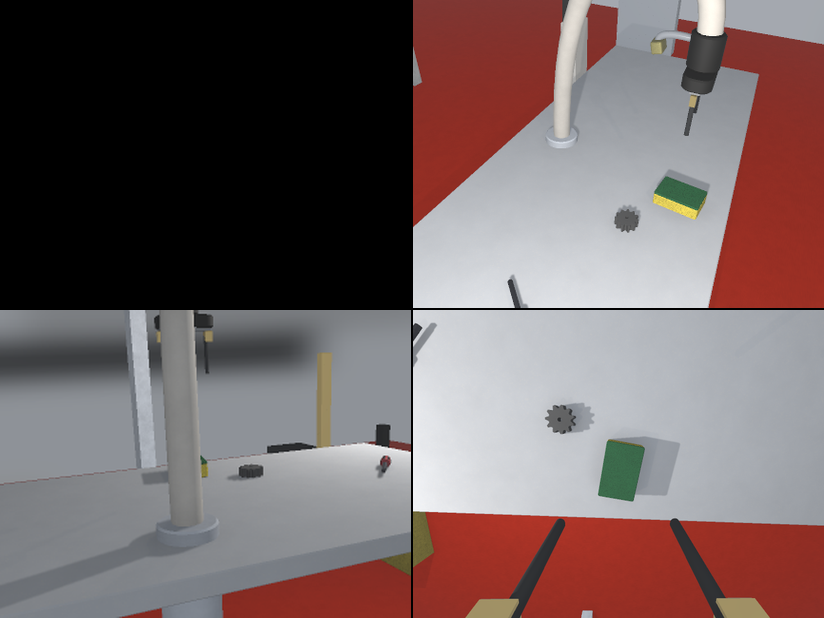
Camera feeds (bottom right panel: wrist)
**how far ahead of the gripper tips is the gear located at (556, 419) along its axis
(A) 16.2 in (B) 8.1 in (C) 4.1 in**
(B) 8.1 in

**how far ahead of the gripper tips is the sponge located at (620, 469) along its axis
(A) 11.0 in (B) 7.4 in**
(B) 7.4 in

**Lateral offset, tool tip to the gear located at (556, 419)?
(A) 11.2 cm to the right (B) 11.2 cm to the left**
(B) 11.2 cm to the left

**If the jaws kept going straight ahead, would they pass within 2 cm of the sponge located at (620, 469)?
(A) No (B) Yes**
(B) Yes

